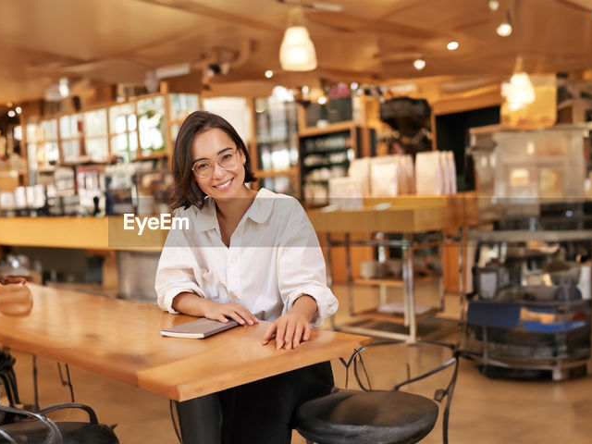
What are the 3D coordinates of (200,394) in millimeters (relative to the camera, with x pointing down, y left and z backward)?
(330, 183, -1281)

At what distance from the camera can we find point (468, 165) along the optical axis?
502 cm

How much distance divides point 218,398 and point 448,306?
4662 mm

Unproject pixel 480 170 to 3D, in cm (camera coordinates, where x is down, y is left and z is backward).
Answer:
(-34, -124, -453)

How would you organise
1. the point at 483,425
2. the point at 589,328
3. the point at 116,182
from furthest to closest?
the point at 116,182 → the point at 589,328 → the point at 483,425

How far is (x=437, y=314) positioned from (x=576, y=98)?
2009 millimetres

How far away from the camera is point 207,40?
511 centimetres

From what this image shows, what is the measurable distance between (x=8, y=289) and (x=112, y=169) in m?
2.63

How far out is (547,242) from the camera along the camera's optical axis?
4031mm

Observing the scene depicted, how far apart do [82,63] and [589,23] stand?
12.2 ft

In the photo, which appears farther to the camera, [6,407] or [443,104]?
[443,104]

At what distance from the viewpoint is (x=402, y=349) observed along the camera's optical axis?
4.58 m

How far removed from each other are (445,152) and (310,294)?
3629 millimetres

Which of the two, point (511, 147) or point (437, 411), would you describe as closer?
point (437, 411)

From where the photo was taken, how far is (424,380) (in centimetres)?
381

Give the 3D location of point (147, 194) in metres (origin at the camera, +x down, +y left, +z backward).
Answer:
(-0.21, 1.14, -5.14)

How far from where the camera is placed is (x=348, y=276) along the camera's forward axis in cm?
563

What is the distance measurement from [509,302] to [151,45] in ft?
10.3

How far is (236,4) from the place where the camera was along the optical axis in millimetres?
4943

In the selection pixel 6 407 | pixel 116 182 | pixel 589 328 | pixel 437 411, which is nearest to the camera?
pixel 6 407

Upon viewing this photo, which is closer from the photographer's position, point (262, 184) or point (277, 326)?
point (277, 326)

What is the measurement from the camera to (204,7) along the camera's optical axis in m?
4.91

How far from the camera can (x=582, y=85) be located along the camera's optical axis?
4.87 metres
